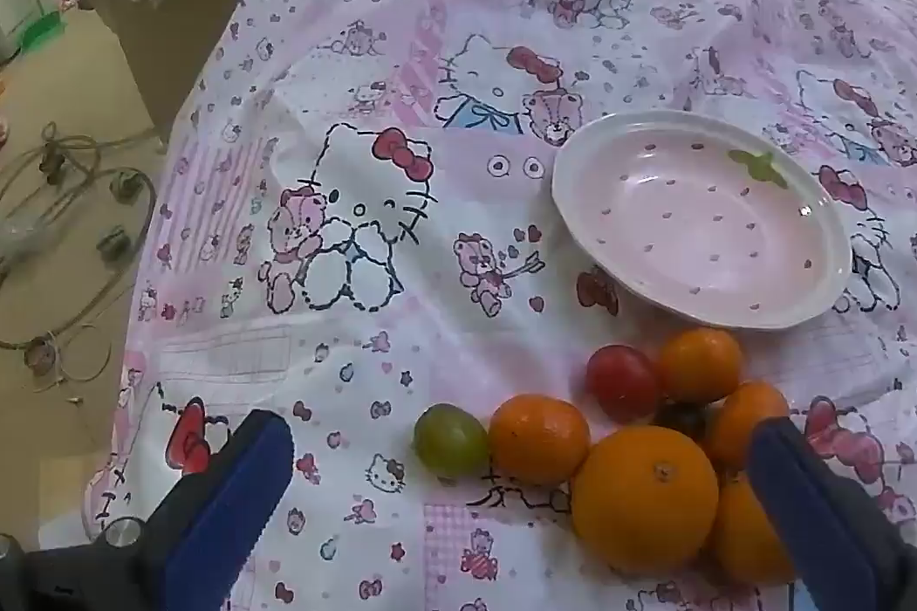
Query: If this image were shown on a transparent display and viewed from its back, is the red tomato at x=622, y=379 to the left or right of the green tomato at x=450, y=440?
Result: left
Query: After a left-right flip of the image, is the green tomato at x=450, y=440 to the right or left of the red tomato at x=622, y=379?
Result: right
